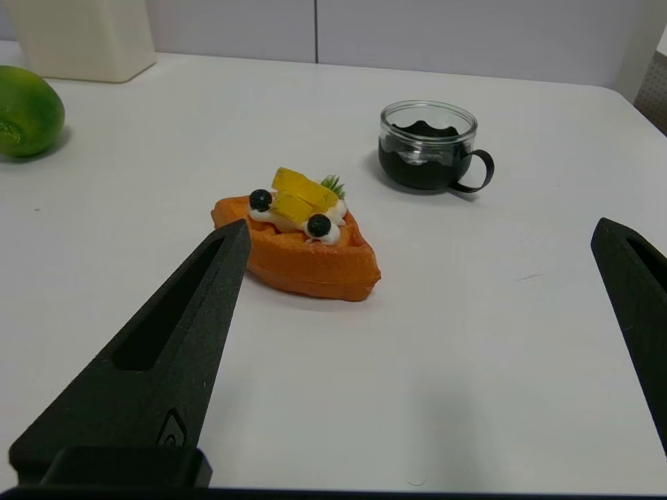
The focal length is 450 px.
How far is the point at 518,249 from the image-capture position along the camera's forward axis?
300 mm

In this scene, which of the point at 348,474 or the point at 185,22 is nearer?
the point at 348,474

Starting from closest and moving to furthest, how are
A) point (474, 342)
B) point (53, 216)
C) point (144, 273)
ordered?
1. point (474, 342)
2. point (144, 273)
3. point (53, 216)

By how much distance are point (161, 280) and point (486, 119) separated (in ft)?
1.232

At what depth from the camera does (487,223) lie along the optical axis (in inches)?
12.69

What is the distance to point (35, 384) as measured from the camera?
0.221 m

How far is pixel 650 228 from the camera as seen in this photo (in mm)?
319

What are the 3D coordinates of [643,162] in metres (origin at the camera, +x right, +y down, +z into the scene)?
(0.300, -0.085, 0.405)

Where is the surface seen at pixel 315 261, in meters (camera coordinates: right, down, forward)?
(-0.009, 0.006, 0.244)

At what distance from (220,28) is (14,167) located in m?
0.338

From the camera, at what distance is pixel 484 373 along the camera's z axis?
0.219 meters

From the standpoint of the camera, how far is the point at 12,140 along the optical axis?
36.9cm

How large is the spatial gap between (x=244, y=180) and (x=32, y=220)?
14.4 centimetres

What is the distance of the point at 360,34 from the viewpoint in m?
0.584

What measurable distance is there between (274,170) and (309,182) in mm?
135

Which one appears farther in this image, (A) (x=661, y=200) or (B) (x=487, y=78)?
(B) (x=487, y=78)

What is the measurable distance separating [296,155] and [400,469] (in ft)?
0.952

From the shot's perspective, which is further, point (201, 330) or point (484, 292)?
point (484, 292)

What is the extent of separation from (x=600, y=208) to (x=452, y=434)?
246 mm

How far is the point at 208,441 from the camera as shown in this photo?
196mm

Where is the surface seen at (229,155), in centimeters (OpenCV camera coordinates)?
(-8.9, -8.3, 40.4)

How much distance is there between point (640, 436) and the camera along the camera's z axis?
0.621ft

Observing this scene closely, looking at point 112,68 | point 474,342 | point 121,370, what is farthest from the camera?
point 112,68
